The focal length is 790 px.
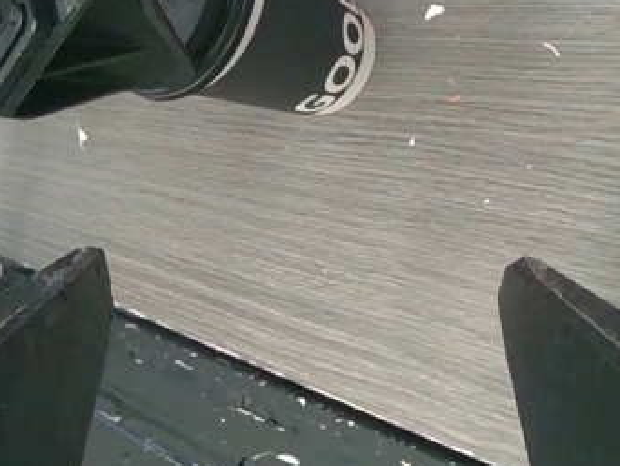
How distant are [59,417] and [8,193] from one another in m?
0.51

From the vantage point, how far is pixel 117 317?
19.52 inches

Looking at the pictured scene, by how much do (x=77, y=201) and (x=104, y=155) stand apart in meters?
0.04

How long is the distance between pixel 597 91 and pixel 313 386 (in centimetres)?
19.2

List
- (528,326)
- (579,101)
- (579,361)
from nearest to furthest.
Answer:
(579,361), (528,326), (579,101)

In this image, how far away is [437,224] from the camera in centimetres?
35.8

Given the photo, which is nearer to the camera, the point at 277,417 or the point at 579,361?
the point at 579,361

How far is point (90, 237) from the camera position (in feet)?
1.72

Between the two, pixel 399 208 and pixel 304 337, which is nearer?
pixel 399 208

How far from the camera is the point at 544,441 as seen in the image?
124 millimetres

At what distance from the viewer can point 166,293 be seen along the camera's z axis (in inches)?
18.50

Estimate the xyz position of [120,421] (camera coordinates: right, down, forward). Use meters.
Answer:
(-0.113, 0.112, 0.479)

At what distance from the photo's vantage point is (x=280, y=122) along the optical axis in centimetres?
42.4

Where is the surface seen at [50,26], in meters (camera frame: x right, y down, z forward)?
(-0.073, -0.058, 0.218)

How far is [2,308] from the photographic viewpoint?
0.375 feet

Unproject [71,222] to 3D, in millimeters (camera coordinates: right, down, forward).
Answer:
(-162, -7, 540)

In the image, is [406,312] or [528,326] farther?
[406,312]

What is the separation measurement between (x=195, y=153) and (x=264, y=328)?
4.62 inches

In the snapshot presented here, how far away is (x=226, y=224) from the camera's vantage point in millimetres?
444

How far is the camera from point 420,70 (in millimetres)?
371

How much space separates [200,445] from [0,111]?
24.9cm

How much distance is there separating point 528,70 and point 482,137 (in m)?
0.04

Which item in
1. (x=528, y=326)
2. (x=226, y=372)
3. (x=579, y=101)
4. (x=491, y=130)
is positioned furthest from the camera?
(x=226, y=372)
